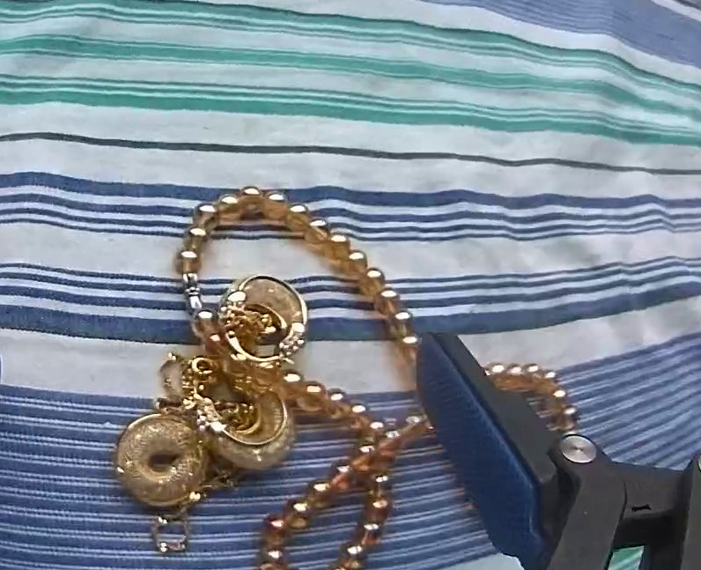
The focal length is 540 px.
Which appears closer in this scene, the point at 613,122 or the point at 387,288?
the point at 387,288

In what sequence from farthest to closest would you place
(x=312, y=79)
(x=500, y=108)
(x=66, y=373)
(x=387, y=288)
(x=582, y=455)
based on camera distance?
(x=500, y=108) → (x=312, y=79) → (x=387, y=288) → (x=66, y=373) → (x=582, y=455)

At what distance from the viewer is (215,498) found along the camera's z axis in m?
0.130

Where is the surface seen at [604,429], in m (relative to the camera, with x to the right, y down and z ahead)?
(0.093, 0.054, 0.177)

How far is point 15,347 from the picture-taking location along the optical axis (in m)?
0.123

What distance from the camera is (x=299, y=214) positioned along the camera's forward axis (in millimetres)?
156

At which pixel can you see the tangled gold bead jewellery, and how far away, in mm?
[263,411], 135 mm

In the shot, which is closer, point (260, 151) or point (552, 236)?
point (260, 151)

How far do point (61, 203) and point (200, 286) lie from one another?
48 millimetres

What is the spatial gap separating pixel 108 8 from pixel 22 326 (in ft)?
0.392

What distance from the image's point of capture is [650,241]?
0.212 m

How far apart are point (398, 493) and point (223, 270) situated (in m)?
0.080

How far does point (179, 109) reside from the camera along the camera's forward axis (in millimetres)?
160

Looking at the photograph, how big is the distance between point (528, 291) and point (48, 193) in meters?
0.157

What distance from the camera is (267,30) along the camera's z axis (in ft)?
0.596

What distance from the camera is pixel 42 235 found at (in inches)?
5.28

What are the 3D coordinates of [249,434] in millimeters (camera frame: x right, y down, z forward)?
(-23, 38, 131)

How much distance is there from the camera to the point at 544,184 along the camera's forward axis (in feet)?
0.655
